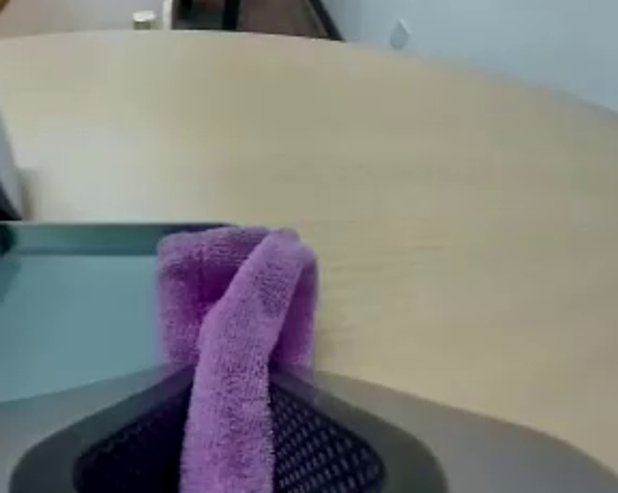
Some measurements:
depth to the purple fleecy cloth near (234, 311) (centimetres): 10.1
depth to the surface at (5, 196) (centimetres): 10.5
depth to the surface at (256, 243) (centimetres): 12.0
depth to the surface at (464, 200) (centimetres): 22.1
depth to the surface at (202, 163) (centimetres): 17.3
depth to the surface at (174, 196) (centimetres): 16.0
